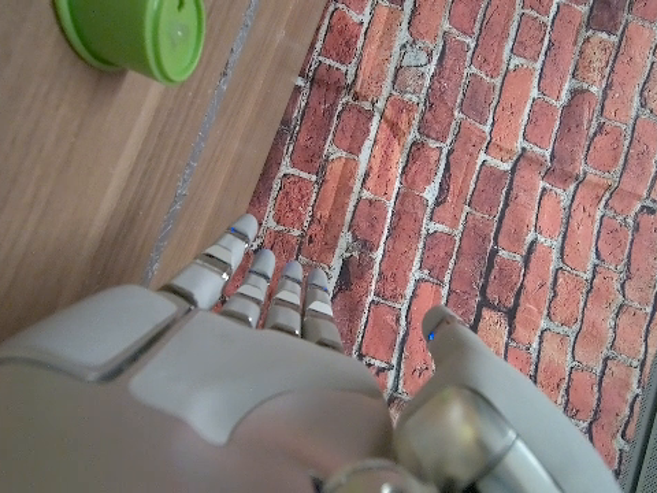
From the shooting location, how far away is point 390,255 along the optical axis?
0.54m

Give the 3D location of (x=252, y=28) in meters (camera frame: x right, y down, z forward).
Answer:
(-0.069, -0.183, 0.283)

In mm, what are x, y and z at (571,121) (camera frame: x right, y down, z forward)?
(476, -226, 610)

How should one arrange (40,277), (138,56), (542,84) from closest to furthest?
(138,56)
(40,277)
(542,84)

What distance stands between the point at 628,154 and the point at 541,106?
7.71 inches

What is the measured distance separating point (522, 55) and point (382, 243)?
44.3 centimetres

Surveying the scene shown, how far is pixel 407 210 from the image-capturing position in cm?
55.7

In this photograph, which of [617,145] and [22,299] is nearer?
[22,299]

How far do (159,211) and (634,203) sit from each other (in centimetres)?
83.1

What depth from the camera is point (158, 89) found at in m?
0.18

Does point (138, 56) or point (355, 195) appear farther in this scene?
point (355, 195)

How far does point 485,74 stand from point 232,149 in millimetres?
523

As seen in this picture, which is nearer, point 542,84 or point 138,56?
point 138,56

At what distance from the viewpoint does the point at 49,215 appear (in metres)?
0.14

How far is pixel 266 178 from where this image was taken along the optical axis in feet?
1.71

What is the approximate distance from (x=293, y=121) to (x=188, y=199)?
32.1 centimetres

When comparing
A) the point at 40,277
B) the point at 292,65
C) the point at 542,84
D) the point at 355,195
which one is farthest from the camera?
the point at 542,84

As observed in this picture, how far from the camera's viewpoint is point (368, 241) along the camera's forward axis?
1.764 feet

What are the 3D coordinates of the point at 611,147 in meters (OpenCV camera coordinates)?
(0.555, -0.179, 0.612)

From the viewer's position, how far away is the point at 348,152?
54.7cm

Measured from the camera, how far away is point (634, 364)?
0.59 metres

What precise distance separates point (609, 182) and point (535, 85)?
0.23 metres

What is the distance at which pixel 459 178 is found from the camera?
0.58 m
